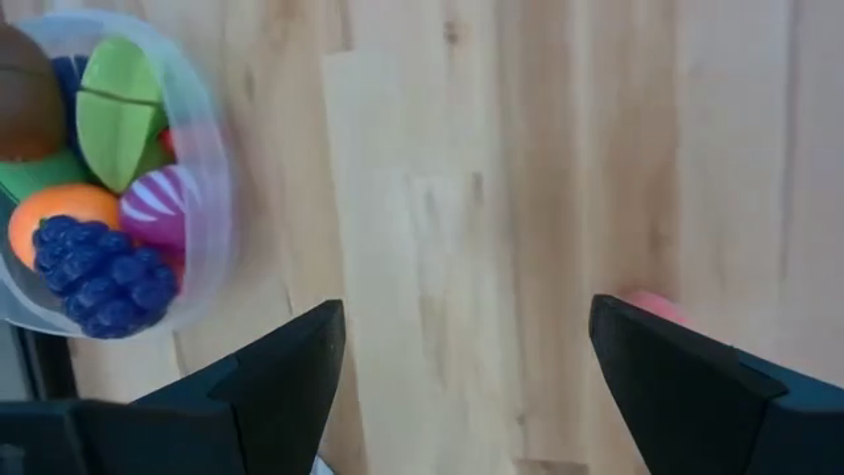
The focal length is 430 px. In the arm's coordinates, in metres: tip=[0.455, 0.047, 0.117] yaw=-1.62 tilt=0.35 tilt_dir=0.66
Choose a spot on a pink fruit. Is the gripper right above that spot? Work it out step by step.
Pink fruit: pixel (153, 198)
Spot straight below the gripper: (499, 259)
Offset right in the image: about -0.162 m
Offset up in the image: about 0.033 m
Image right, in the arm's axes = (cos(yaw), sin(yaw)) = (cos(-1.62), sin(-1.62)) = (-0.049, -0.999)
Image up, in the arm's axes = (-sin(yaw), cos(yaw)) = (0.999, -0.049)
Move = offset right * image right + offset up * image up = -0.162 * (-0.049, -0.999) + 0.033 * (0.999, -0.049) = (0.041, 0.160) m
Target = tip + move = (0.455, 0.047) + (0.041, 0.160) = (0.496, 0.207) m
Distance to move = sqrt(0.041^2 + 0.160^2) = 0.165 m
Lined up (within 0.02 m)? 0.165 >= 0.02, so no
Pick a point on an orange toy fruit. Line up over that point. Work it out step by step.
Orange toy fruit: pixel (83, 202)
Spot straight below the gripper: (499, 259)
Offset right in the image: about -0.204 m
Offset up in the image: about 0.032 m
Image right, in the arm's axes = (cos(yaw), sin(yaw)) = (cos(-1.62), sin(-1.62)) = (-0.049, -0.999)
Image up, in the arm's axes = (-sin(yaw), cos(yaw)) = (0.999, -0.049)
Move = offset right * image right + offset up * image up = -0.204 * (-0.049, -0.999) + 0.032 * (0.999, -0.049) = (0.042, 0.202) m
Target = tip + move = (0.455, 0.047) + (0.042, 0.202) = (0.497, 0.249) m
Distance to move = sqrt(0.042^2 + 0.202^2) = 0.206 m
Lined up before the move (within 0.02 m)? 0.206 >= 0.02, so no
